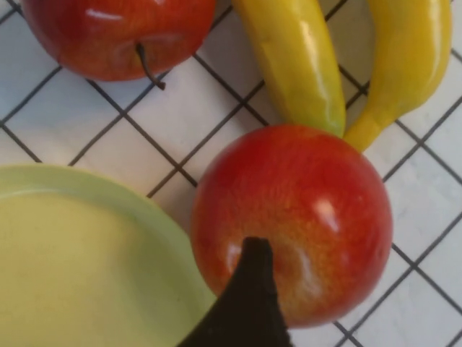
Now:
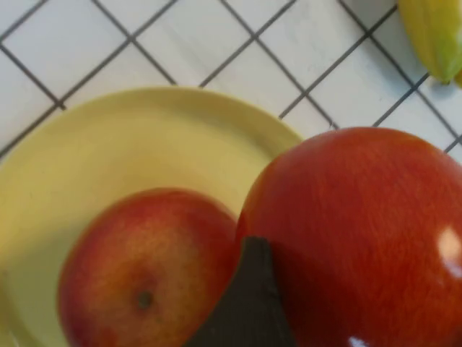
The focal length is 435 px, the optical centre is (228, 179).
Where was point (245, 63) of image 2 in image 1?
[113, 140]
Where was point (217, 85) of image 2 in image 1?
[85, 163]
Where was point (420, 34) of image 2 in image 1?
[284, 102]
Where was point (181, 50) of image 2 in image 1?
[49, 132]
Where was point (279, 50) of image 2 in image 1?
[148, 126]
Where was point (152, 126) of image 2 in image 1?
[17, 208]
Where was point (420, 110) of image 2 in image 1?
hidden
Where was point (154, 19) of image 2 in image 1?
[23, 103]
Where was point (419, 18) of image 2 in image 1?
[279, 86]
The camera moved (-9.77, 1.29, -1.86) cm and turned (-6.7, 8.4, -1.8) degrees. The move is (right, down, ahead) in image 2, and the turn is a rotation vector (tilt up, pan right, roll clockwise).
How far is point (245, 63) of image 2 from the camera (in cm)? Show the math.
In image 1: (113, 140)
Lens distortion: small
Without the rotation = (113, 140) rotated by (6.7, -8.4, 1.8) degrees = (41, 79)
Parallax in x = 41 - 245 = -204 px
Pixels from centre = 41 - 228 = -187 px
Depth = (focal length * move right - pixels from centre * move ahead) / parallax = (435 * (-9.77) - (-187) * (-1.86)) / (-204) = (-4249.95 - 347.82) / (-204) = -4597.77 / (-204) = 22.5 cm
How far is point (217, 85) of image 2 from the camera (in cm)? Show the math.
In image 1: (85, 163)
Lens distortion: small
Without the rotation = (85, 163) rotated by (6.7, -8.4, 1.8) degrees = (9, 103)
Parallax in x = 9 - 217 = -208 px
Pixels from centre = 9 - 228 = -219 px
Depth = (focal length * move right - pixels from centre * move ahead) / parallax = (435 * (-9.77) - (-219) * (-1.86)) / (-208) = (-4249.95 - 407.34) / (-208) = -4657.29 / (-208) = 22.4 cm
